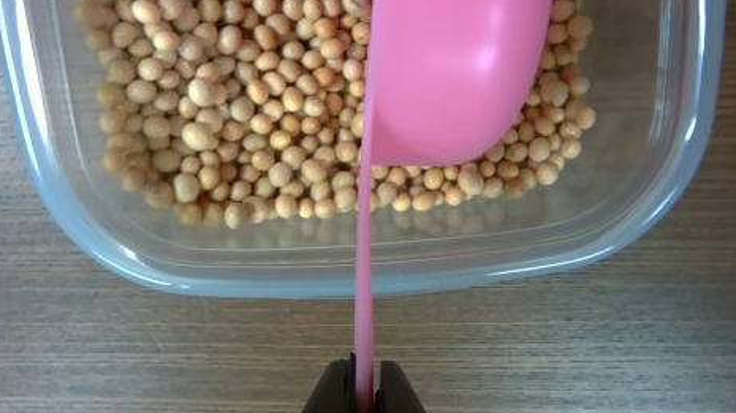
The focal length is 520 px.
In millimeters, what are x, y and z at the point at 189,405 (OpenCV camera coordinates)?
(-74, 82, 211)

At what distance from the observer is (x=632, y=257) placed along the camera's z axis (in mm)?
205

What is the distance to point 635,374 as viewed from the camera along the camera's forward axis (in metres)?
0.216

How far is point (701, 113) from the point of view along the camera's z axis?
117 mm

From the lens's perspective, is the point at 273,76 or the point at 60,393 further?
the point at 60,393

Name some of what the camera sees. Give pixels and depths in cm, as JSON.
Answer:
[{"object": "scoop", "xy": [458, 43], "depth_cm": 9.7}, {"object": "tub", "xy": [337, 271], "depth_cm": 13.0}]

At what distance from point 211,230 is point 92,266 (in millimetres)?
89

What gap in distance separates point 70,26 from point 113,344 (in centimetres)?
13.3

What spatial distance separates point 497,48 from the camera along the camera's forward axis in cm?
9.7

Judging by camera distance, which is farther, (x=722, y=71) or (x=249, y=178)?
(x=722, y=71)

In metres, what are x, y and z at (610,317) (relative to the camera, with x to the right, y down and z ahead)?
(0.099, 0.045, 0.210)

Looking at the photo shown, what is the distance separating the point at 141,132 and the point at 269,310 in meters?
0.093

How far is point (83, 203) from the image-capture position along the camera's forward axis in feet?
0.388

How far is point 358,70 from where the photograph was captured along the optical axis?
14.8 centimetres

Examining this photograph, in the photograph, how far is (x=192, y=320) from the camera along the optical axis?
0.203 m

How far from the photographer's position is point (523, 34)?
0.320 feet

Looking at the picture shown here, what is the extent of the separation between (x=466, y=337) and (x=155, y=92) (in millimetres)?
147

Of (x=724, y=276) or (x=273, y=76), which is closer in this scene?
(x=273, y=76)
